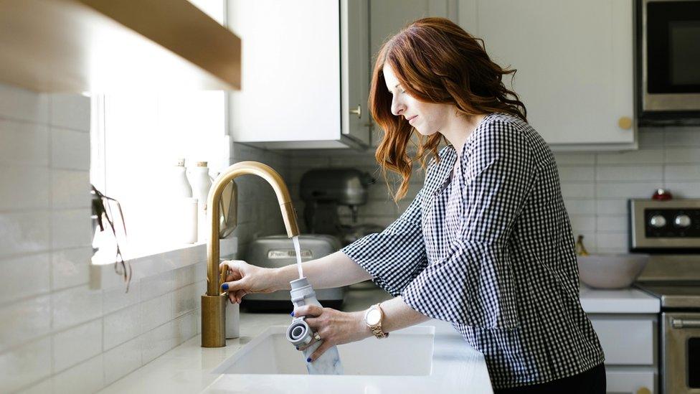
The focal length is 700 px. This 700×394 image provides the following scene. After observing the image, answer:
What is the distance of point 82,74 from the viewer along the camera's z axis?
2.70ft

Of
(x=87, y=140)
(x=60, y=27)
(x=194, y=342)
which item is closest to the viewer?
(x=60, y=27)

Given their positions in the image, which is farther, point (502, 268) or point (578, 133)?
point (578, 133)

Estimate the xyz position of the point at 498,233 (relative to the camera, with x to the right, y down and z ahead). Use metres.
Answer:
(0.24, 0.06, 1.15)

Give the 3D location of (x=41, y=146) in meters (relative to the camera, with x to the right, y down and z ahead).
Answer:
(-0.43, -0.07, 0.97)

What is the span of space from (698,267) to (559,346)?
1826 mm

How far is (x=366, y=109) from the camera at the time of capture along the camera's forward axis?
257 centimetres

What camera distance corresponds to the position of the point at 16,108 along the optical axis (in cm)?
90

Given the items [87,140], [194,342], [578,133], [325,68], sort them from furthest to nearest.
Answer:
[578,133], [325,68], [194,342], [87,140]

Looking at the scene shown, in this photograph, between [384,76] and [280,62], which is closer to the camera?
[384,76]

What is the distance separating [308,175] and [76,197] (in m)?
1.77

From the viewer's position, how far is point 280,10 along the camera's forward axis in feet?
6.68

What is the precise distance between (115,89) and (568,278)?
2.79 ft

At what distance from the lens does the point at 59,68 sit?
0.77m

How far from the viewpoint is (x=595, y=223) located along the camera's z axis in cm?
291

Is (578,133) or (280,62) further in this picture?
(578,133)

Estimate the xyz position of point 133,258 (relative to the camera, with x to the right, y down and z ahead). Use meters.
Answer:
(-0.37, 0.11, 1.21)

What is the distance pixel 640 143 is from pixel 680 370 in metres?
0.99

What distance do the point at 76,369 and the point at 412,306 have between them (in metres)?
0.54

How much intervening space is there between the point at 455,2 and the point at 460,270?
5.76 ft

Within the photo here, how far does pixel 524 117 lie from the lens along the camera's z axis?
1.39 m

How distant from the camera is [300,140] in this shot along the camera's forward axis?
6.68 feet

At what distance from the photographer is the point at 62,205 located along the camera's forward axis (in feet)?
3.33
